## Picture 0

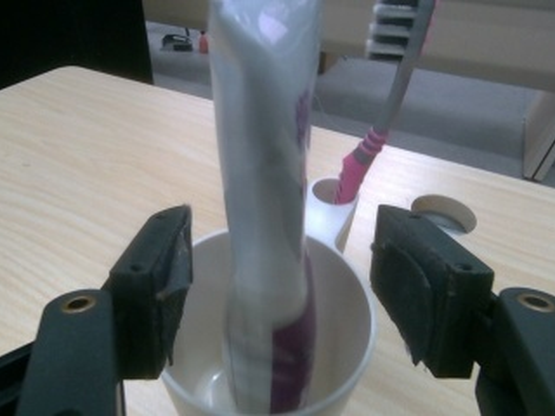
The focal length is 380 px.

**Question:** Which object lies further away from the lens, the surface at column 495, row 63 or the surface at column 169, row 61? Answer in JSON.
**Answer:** {"answer": "surface at column 169, row 61"}

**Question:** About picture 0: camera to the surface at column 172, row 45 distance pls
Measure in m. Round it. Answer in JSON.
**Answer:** {"answer_m": 2.4}

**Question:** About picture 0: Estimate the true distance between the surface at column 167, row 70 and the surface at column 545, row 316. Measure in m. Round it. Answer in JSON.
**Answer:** {"answer_m": 2.3}

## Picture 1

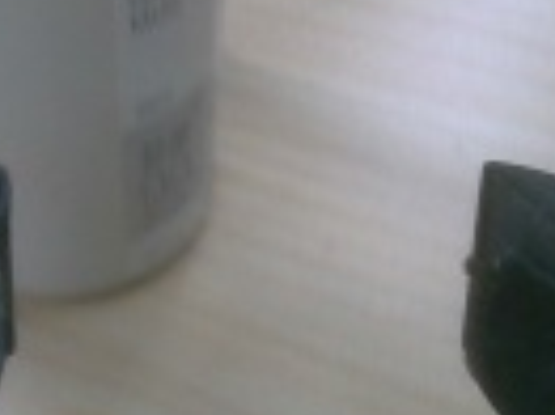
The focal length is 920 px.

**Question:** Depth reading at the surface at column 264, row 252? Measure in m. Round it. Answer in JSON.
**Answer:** {"answer_m": 0.2}

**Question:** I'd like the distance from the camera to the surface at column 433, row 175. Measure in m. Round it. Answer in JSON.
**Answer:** {"answer_m": 0.2}

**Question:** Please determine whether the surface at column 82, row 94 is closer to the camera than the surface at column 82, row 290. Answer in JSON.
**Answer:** {"answer": true}

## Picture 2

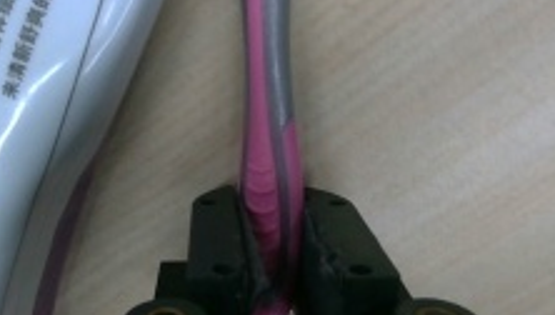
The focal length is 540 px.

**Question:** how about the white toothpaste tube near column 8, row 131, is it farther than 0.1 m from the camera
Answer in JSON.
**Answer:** {"answer": false}

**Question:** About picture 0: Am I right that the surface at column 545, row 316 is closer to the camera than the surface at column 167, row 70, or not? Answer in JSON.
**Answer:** {"answer": true}

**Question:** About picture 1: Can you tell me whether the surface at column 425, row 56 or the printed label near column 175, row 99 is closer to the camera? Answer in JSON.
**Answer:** {"answer": "printed label near column 175, row 99"}

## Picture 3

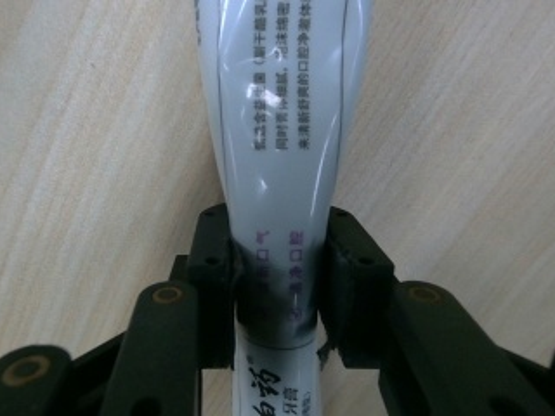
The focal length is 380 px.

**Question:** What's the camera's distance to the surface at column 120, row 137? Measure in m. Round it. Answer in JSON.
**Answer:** {"answer_m": 0.1}

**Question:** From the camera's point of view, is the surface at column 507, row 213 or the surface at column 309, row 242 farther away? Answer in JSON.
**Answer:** {"answer": "surface at column 507, row 213"}

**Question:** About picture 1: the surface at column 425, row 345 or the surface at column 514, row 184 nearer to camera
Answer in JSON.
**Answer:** {"answer": "surface at column 514, row 184"}

